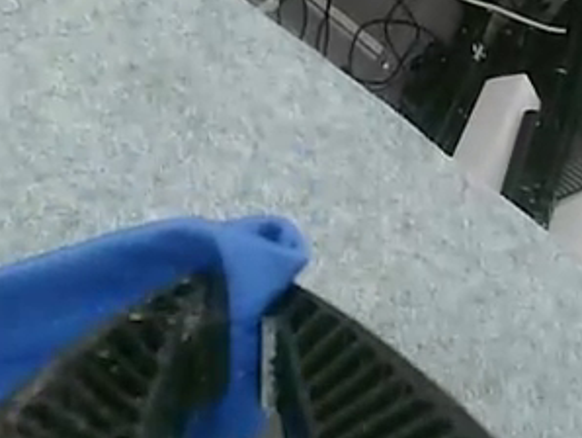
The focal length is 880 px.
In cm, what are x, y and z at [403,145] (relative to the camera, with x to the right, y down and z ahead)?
(5.2, -3.4, 40.7)

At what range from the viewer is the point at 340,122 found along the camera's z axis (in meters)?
0.40

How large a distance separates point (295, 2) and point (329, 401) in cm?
122.8

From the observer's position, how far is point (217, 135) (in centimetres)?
36.6

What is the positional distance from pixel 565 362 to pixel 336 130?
14.7 centimetres

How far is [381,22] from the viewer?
1343 millimetres

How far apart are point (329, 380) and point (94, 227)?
0.24m

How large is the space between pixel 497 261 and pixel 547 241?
0.04 m

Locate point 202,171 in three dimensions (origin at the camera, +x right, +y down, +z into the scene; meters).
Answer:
(-0.036, -0.019, 0.358)

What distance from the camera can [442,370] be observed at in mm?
377

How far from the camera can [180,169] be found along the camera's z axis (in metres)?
0.35

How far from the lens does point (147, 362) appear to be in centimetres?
11.0

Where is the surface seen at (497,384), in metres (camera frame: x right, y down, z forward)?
(0.088, 0.070, 0.387)

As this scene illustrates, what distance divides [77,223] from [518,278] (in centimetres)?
20.3

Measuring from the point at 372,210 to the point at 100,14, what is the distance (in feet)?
0.47

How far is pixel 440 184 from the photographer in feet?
1.34

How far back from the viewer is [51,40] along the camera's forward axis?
0.35m

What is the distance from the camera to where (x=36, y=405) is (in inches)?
3.87
